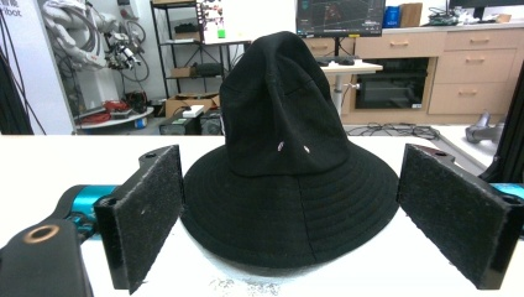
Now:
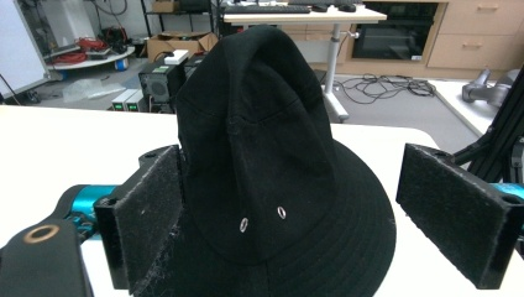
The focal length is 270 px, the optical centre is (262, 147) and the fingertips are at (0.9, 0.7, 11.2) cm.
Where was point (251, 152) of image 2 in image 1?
[284, 108]
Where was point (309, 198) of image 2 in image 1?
[327, 150]
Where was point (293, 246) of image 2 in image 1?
[318, 176]
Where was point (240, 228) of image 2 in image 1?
[277, 148]
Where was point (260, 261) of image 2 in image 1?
[293, 173]
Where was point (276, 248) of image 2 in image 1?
[305, 169]
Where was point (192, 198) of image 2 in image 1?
[232, 159]
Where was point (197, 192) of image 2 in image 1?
[238, 151]
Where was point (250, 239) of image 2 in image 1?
[287, 153]
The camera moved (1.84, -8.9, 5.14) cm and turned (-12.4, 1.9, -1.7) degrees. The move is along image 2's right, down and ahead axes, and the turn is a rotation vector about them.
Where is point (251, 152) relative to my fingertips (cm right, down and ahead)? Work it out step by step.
Same point in image 1: (284, 108)
Lens distortion: small
With the camera's turn undone = (284, 108) rotated by (12.4, -1.9, 1.7) degrees = (278, 46)
Disparity in y = 46 − 152 = -106 px
Pixels from centre = 46 − 147 = -101 px
Depth = (focal length × move down − pixels from centre × move ahead) ÷ disparity = (270 × (-8.9) − (-101) × 5.14) ÷ (-106) = (-2403 − (-519.14)) ÷ (-106) = -1883.86 ÷ (-106) = 17.8 cm
Right of the camera = (x − centre x) × depth ÷ focal length = (251 − 262) × 17.8 ÷ 270 = -0.7 cm
Down from the camera = (y − centre y) × depth ÷ focal length = (152 − 147) × 17.8 ÷ 270 = 0.3 cm
Offset = (right, down, depth) − fingertips = (-0.7, 0.3, 17.8) − (0.9, 0.7, 11.2) = (-1.6, -0.4, 6.6) cm
Is that point where the fingertips would close? no
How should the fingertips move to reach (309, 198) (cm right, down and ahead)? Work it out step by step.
Same point in image 1: (327, 150)
Lens distortion: small
With the camera's turn undone = (327, 150) rotated by (12.4, -1.9, 1.7) degrees = (320, 93)
Disparity in y = 93 − 198 = -105 px
Pixels from centre = 93 − 147 = -54 px
Depth = (focal length × move down − pixels from centre × move ahead) ÷ disparity = (270 × (-8.9) − (-54) × 5.14) ÷ (-105) = (-2403 − (-277.56)) ÷ (-105) = -2125.44 ÷ (-105) = 20.2 cm
Right of the camera = (x − centre x) × depth ÷ focal length = (309 − 262) × 20.2 ÷ 270 = 3.5 cm
Down from the camera = (y − centre y) × depth ÷ focal length = (198 − 147) × 20.2 ÷ 270 = 3.8 cm
Offset = (right, down, depth) − fingertips = (3.5, 3.8, 20.2) − (0.9, 0.7, 11.2) = (2.6, 3.1, 9.0) cm
Is that point where the fingertips would close? no
